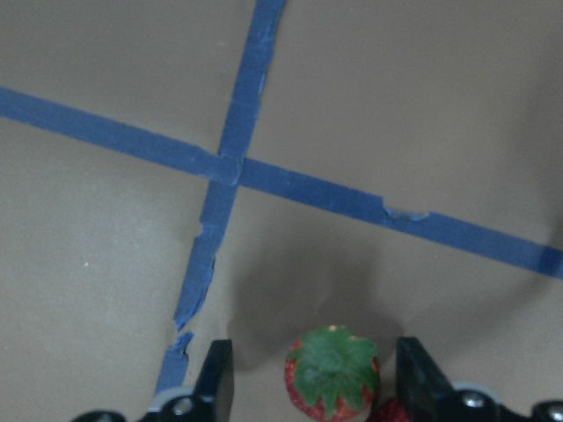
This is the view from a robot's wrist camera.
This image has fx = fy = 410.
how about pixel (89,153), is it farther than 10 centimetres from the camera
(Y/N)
Y
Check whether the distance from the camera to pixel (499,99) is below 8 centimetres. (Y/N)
N
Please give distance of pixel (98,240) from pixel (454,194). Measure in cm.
13
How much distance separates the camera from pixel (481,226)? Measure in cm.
14
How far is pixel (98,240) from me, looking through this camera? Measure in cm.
15
